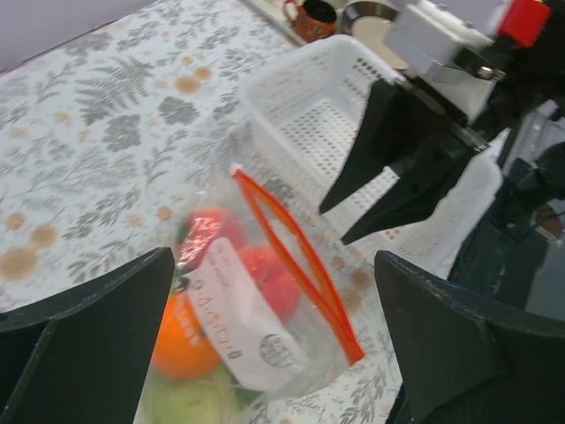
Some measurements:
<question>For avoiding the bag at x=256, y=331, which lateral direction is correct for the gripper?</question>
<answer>right</answer>
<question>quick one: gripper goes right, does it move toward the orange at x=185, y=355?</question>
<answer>no</answer>
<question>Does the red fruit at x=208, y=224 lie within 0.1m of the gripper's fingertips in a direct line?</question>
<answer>no</answer>
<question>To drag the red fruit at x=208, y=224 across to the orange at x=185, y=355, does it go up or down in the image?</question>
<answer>down</answer>
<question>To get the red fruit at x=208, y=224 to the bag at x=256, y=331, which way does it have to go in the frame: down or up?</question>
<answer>down</answer>
